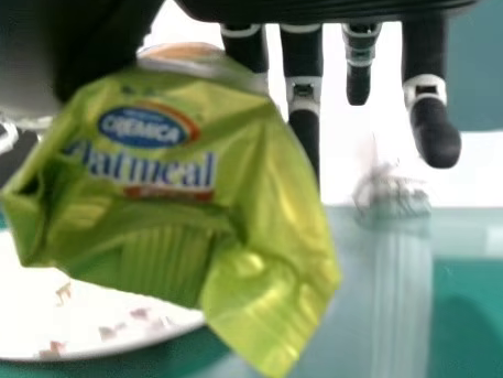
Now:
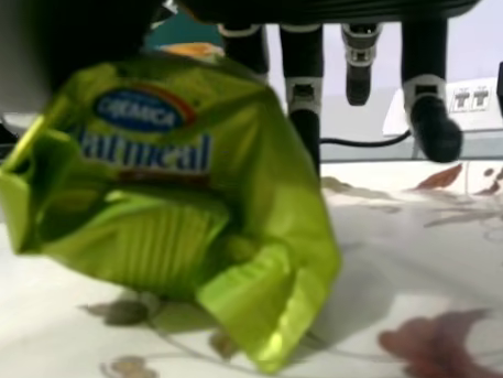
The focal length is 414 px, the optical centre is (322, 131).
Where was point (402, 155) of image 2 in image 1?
hidden
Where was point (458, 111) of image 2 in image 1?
hidden
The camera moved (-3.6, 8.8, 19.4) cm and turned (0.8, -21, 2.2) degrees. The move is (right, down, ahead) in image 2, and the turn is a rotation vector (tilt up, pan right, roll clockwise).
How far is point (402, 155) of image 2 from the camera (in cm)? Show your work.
In image 1: hidden, so can't triangulate
Depth by eye ≈ 47.3 cm
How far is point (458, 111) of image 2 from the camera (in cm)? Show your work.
In image 1: hidden, so can't triangulate
Depth by eye ≈ 45.7 cm
